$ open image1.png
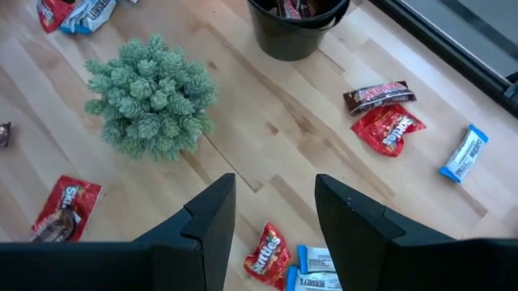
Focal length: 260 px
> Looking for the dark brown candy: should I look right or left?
right
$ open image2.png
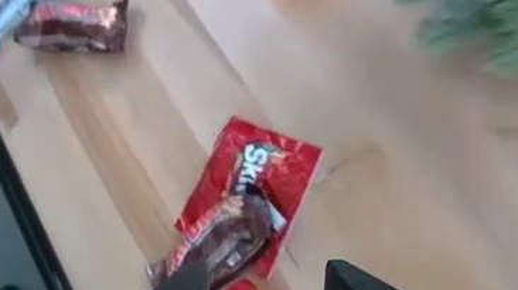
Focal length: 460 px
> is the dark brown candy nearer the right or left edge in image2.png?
left
